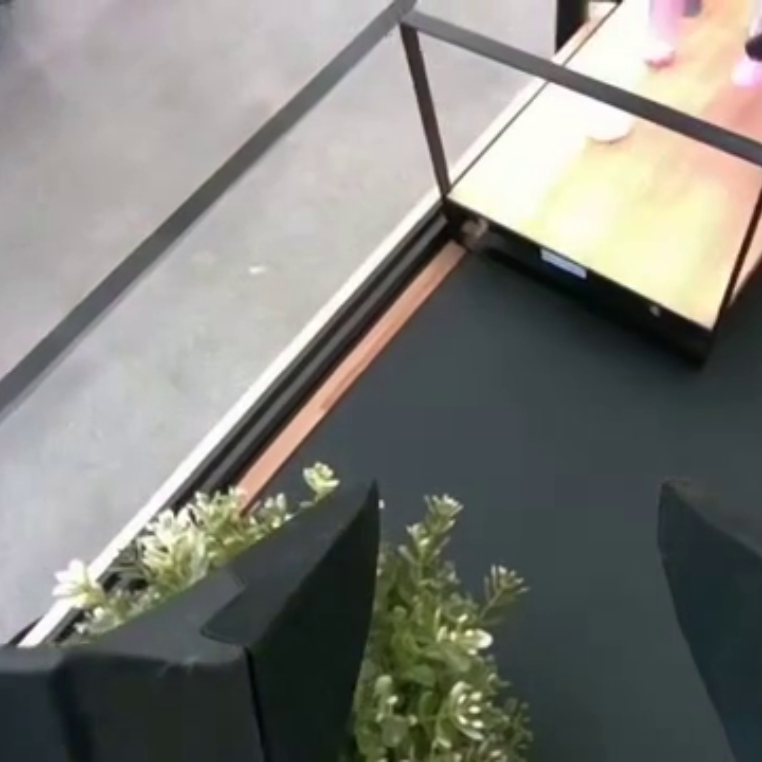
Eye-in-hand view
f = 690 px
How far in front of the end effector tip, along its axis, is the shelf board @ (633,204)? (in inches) 14.3 in
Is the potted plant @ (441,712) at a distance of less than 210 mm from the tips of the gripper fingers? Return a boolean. True
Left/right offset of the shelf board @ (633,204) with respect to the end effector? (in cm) Right 10.3 cm
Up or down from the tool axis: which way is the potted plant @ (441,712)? Down
